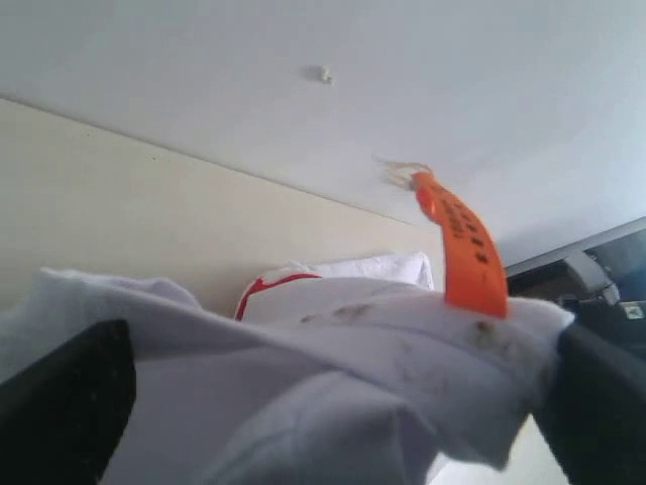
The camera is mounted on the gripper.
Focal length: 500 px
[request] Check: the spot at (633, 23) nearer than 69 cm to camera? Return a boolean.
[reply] True
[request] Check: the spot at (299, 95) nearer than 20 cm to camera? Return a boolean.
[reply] False
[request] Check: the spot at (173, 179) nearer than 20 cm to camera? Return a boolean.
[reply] False
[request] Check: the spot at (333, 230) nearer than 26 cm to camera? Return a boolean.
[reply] False
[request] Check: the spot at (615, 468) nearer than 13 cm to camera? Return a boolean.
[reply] True
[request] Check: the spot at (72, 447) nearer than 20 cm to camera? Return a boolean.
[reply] True
